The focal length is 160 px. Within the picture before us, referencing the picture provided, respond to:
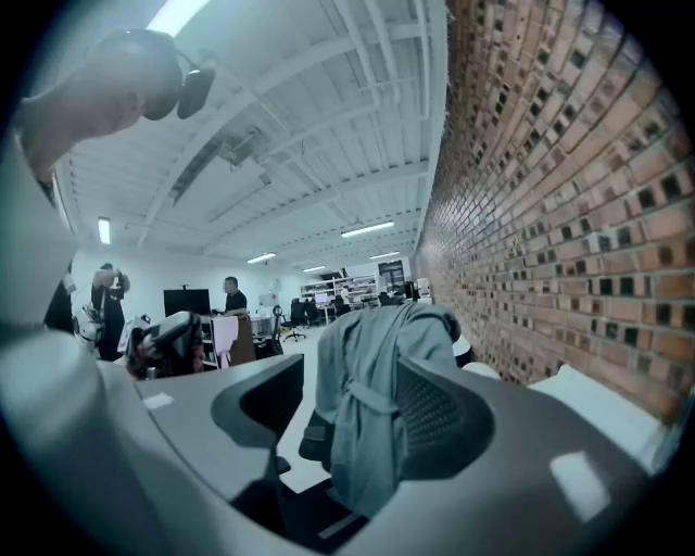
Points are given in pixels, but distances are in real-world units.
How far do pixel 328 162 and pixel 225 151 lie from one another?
1.287 meters

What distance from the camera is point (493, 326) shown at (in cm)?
93.2

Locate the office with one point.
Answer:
[229, 299]

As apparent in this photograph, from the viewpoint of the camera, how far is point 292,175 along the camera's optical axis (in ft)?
6.892

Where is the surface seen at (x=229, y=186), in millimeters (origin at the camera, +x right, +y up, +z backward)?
(-1445, 1116, -1612)

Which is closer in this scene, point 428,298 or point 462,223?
point 462,223

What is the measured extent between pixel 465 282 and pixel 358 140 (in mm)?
1998

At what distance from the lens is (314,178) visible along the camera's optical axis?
7.492ft

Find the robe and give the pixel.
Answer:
(369, 414)

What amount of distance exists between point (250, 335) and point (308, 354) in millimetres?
1590

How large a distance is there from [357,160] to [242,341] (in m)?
2.813

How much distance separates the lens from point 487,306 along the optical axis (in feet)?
3.363

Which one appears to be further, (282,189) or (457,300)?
(282,189)

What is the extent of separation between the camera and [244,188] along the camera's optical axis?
5.750 feet

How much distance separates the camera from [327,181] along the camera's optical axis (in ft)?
7.909

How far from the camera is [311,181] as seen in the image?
2339 mm

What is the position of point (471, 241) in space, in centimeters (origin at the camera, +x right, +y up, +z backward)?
(102.4, 29.2, -115.0)

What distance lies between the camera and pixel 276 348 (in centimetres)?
223.8

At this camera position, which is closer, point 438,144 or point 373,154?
point 438,144
